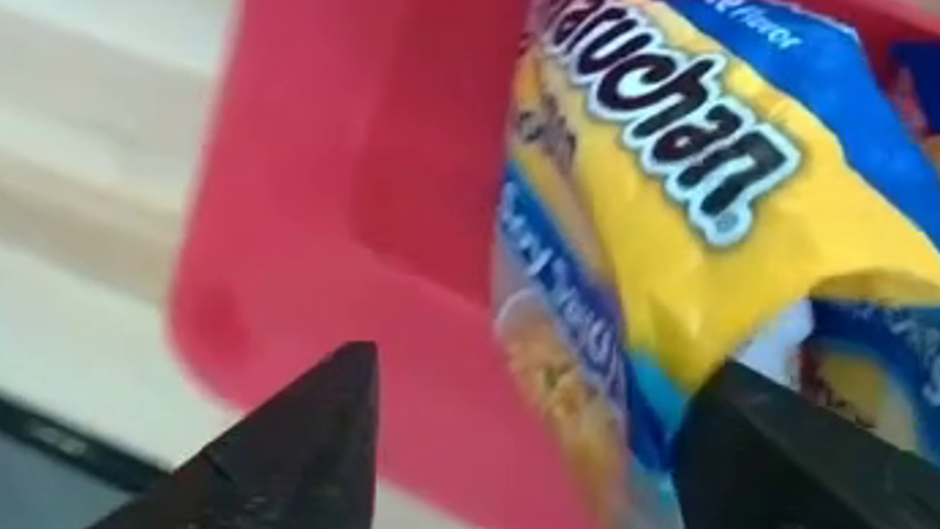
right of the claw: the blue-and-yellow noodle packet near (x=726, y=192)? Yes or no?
yes
